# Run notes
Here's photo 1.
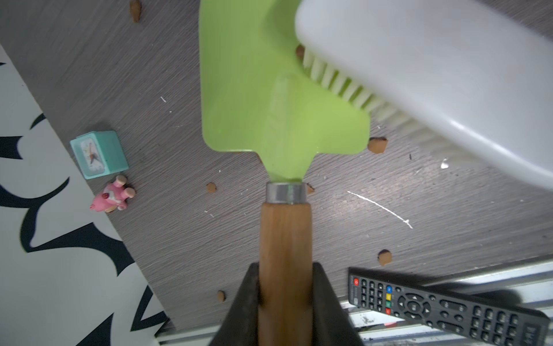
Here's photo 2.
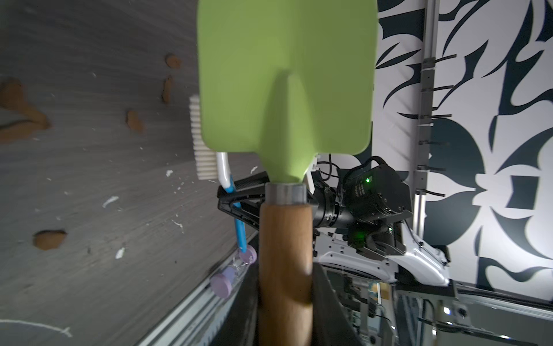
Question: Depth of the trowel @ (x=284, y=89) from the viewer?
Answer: 71 mm

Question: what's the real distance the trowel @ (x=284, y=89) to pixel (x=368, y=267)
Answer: 500 mm

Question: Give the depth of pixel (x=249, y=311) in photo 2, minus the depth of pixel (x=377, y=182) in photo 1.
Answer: -145 mm

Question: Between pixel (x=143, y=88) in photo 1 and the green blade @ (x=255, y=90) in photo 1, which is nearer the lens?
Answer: the green blade @ (x=255, y=90) in photo 1

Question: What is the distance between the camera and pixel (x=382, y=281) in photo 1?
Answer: 221 mm

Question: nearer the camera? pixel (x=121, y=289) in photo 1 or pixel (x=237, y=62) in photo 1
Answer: pixel (x=237, y=62) in photo 1

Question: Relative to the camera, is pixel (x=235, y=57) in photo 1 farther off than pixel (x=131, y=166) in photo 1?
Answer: no

